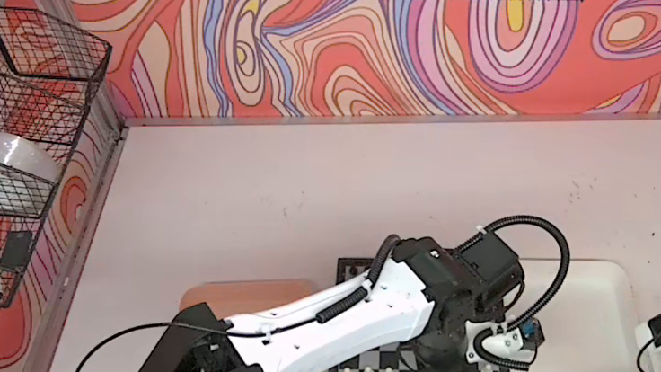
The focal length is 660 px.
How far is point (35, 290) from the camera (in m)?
1.013
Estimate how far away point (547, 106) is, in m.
1.265
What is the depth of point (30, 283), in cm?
100.3
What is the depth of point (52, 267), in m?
1.065
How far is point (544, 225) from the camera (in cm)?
71.1
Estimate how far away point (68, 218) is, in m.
1.111
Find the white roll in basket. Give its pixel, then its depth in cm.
(4, 171), 71.1 cm
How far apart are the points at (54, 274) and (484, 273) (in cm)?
76.0
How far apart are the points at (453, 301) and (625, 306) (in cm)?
49.0
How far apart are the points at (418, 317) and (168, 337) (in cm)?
20.7
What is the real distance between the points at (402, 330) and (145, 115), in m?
0.884
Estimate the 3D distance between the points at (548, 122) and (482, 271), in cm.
64.3
